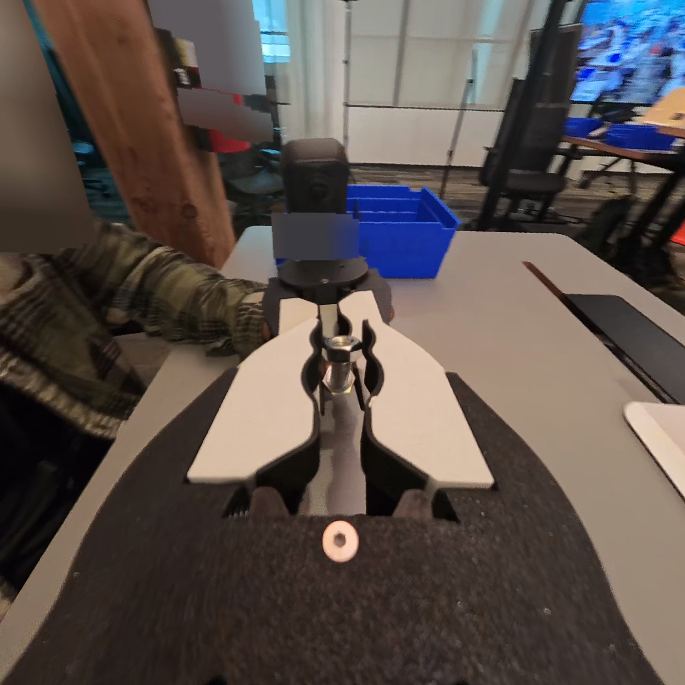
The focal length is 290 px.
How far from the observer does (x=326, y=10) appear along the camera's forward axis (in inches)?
132.99

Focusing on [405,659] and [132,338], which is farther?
[132,338]

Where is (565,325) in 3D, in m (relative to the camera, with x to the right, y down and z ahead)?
(0.332, -0.025, 0.428)

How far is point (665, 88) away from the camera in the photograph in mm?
2977

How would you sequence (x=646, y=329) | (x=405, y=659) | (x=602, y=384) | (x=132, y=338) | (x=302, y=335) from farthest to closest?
(x=132, y=338), (x=646, y=329), (x=602, y=384), (x=302, y=335), (x=405, y=659)

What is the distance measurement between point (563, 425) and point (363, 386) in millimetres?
264

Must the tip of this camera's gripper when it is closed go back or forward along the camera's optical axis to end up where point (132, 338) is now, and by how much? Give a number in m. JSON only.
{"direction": "forward", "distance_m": 0.555}

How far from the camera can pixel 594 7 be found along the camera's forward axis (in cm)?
263.2

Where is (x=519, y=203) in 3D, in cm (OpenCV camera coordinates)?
(135.1, -106.0, 219.2)

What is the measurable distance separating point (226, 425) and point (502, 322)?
17.72 inches

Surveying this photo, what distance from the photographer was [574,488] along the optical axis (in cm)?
25.4

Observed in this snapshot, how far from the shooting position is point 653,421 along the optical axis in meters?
0.303

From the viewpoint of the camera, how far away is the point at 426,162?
180.92 inches

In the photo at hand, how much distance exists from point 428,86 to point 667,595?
215.38 inches

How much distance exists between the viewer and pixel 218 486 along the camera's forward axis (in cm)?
6.1

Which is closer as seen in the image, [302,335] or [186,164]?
[302,335]

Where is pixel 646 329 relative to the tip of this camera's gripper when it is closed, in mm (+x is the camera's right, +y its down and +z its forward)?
(451, -10, 283)

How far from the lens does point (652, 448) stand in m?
0.279

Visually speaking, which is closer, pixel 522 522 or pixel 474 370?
pixel 522 522

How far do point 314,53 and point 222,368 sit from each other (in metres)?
4.907

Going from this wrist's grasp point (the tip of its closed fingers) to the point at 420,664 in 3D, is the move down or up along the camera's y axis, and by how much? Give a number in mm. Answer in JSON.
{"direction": "down", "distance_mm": 51}

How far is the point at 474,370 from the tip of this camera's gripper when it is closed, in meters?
0.273

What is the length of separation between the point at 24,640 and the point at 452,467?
29.3 centimetres

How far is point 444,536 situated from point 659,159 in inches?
100.43

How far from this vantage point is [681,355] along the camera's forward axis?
1.267 feet

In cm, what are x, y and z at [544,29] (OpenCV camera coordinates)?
(60.7, -94.0, 86.4)

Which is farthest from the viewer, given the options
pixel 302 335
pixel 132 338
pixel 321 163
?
pixel 132 338
